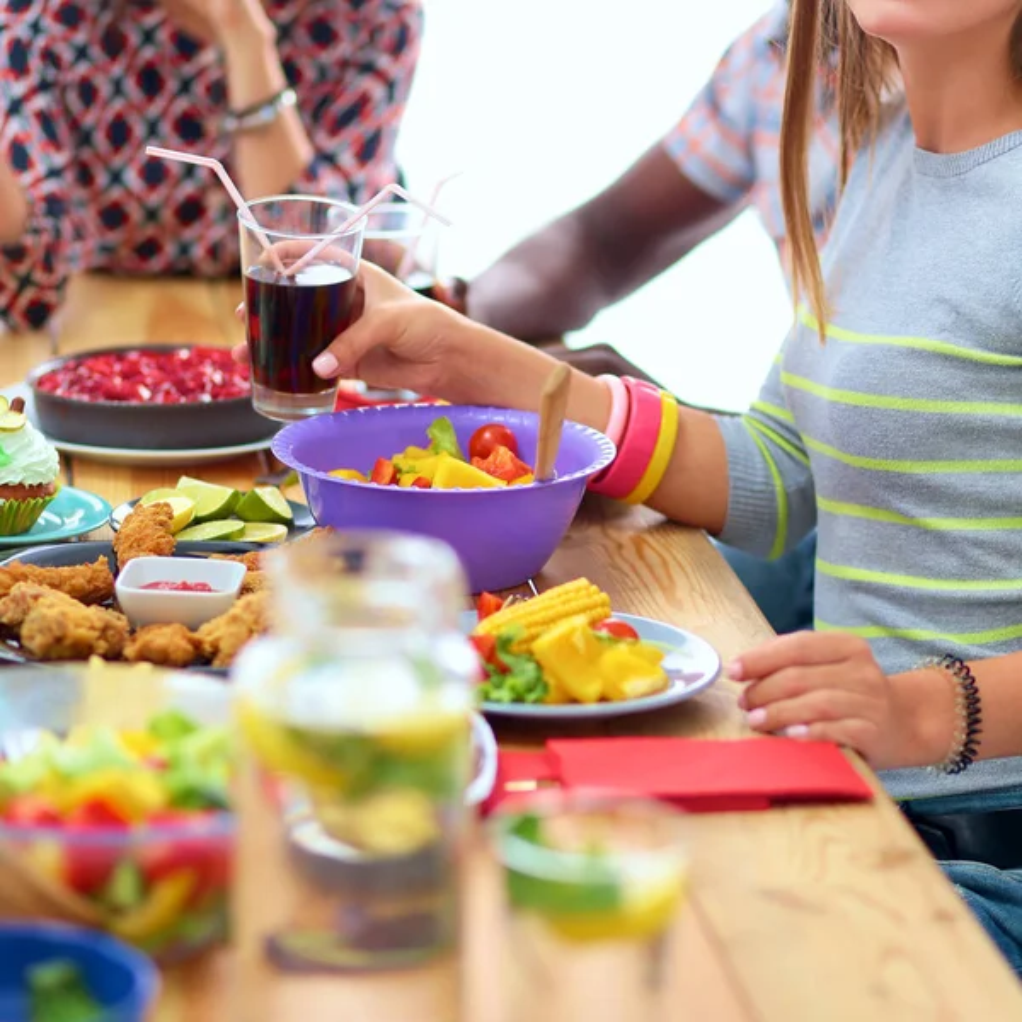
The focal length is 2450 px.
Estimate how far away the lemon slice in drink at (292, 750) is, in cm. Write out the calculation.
Endpoints: (235, 713), (339, 786)
True size ≈ 5.0 cm
Size in the image = √((339 - 235)² + (786 - 713)²) = 127 px
Distance = focal length × true size / size in the image = 2450 × 5.0 / 127 = 96.5 cm
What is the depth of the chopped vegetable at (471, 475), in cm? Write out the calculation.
Endpoints: (435, 467), (506, 485)
True size ≈ 4.3 cm
Size in the image = √((506 - 435)² + (485 - 467)²) = 73 px
Distance = focal length × true size / size in the image = 2450 × 4.3 / 73 = 144.3 cm
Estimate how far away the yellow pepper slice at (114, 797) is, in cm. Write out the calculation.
Endpoints: (60, 800), (168, 798)
True size ≈ 4.5 cm
Size in the image = √((168 - 60)² + (800 - 798)²) = 108 px
Distance = focal length × true size / size in the image = 2450 × 4.5 / 108 = 102.1 cm
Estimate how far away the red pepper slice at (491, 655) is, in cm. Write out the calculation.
Endpoints: (482, 634), (501, 673)
True size ≈ 2.2 cm
Size in the image = √((501 - 482)² + (673 - 634)²) = 43 px
Distance = focal length × true size / size in the image = 2450 × 2.2 / 43 = 125.3 cm
